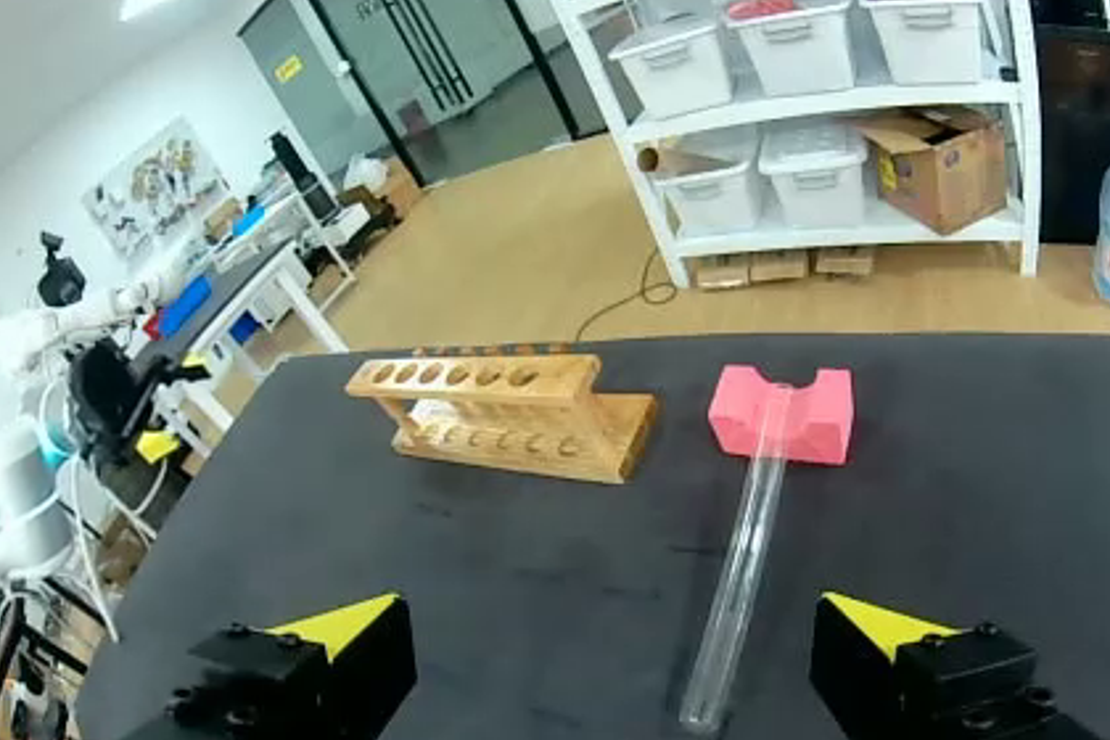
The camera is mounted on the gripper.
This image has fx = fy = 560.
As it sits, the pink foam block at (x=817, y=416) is 1.6 inches tall.
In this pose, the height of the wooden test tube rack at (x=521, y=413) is 3.4 inches.
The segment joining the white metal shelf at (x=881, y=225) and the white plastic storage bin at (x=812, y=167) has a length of 10.3 inches.
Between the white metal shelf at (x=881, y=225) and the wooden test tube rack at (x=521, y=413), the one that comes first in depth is the wooden test tube rack.
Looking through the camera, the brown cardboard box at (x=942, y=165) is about 45.2 inches away.
